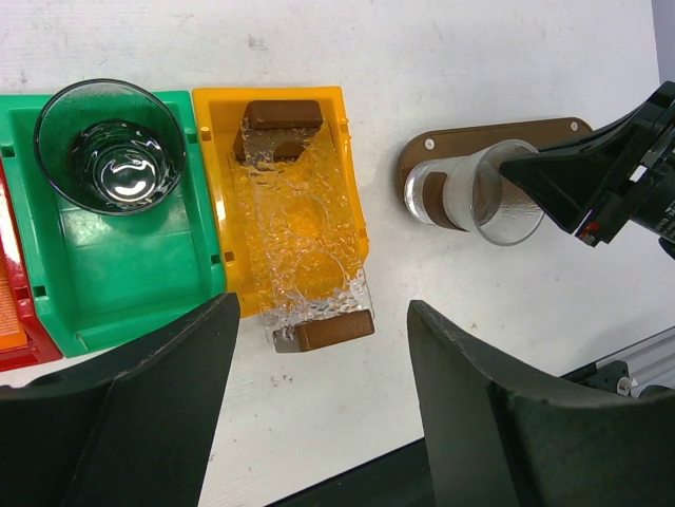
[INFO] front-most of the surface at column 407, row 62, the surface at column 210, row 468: The surface at column 210, row 468
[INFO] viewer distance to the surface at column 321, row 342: 0.289 metres
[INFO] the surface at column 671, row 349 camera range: 0.649 metres
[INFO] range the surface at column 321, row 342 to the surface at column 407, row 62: 0.333 metres
